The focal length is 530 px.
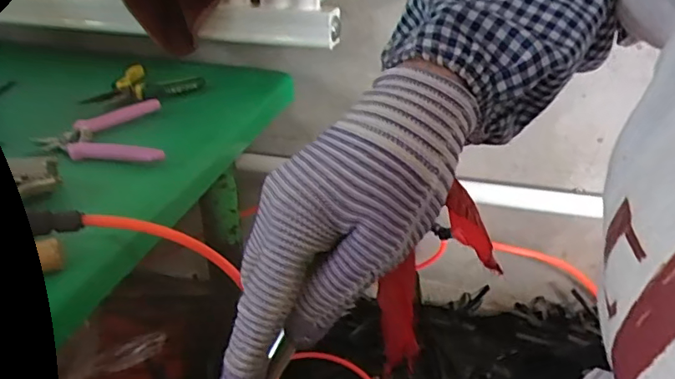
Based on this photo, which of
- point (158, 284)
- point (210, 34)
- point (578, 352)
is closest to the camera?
point (210, 34)

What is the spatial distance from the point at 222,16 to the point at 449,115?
528 millimetres

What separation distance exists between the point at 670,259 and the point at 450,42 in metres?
0.130

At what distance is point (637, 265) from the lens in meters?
0.176

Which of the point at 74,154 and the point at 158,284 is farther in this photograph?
the point at 158,284

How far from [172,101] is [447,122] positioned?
1.572 feet

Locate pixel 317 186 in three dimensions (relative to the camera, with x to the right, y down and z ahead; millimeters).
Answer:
(-9, -1, 223)

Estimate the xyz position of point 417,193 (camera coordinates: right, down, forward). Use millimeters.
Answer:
(34, 2, 225)

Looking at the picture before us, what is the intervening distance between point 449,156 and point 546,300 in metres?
0.744

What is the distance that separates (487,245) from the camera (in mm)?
342

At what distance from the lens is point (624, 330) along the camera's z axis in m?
0.180

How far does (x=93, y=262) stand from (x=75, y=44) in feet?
1.667

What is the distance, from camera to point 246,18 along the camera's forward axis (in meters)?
0.681

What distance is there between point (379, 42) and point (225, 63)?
22.7 centimetres

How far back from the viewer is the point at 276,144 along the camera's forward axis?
2.802ft

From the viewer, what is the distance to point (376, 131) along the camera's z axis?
0.230m

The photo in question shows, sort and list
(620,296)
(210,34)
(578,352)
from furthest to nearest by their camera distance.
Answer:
(578,352), (210,34), (620,296)

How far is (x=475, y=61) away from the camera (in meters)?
0.242

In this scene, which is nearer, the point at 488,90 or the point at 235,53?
the point at 488,90

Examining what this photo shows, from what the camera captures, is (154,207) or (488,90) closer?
(488,90)

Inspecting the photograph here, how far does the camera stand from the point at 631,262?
0.180 m

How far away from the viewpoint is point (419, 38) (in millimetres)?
247

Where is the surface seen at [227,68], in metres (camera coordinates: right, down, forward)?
(-0.157, -0.173, 0.758)
